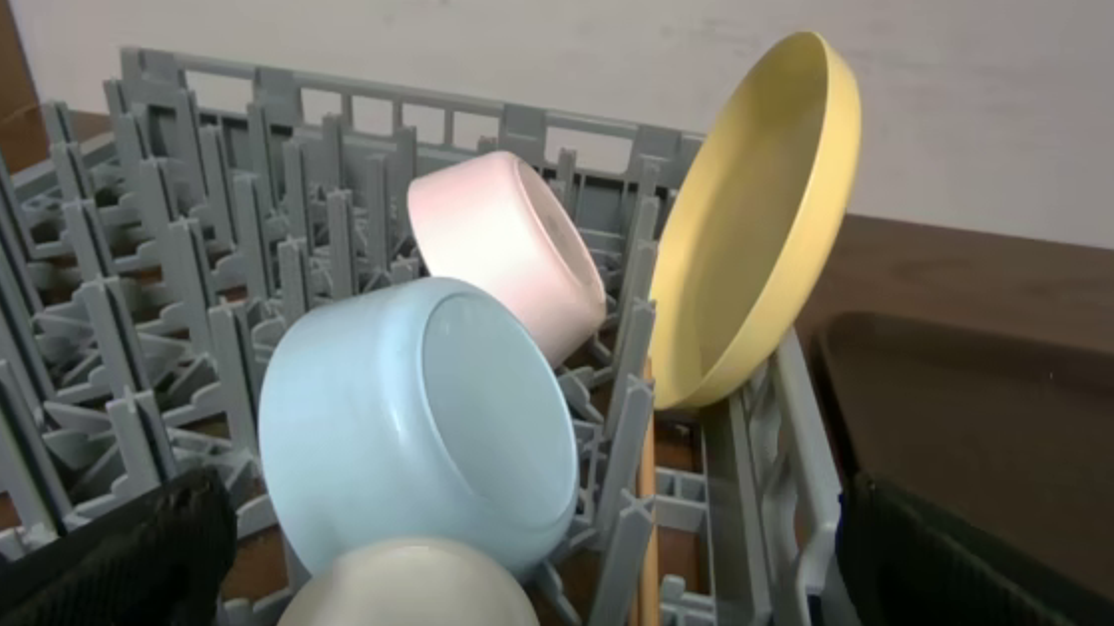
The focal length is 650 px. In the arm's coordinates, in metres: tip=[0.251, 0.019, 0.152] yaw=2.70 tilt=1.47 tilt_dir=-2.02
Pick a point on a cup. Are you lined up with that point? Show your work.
Cup: pixel (417, 595)
Spot straight below the gripper: below the picture
Gap right in the picture ≈ -0.017 m
Gap up in the picture ≈ 0.021 m
Picture right, in the arm's axes = (cos(yaw), sin(yaw)) = (cos(2.70), sin(2.70)) = (-0.904, 0.427)
Picture up, in the arm's axes = (-sin(yaw), cos(yaw)) = (-0.427, -0.904)
Move = gap right × picture right + gap up × picture up = -0.017 × (-0.904, 0.427) + 0.021 × (-0.427, -0.904) = (0.006, -0.026) m
Target = tip + move = (0.251, 0.019) + (0.006, -0.026) = (0.257, -0.007) m
Distance to move = √(0.006² + (-0.026)²) = 0.027 m
Lined up (within 0.02 m)? 0.027 ≥ 0.02, so no
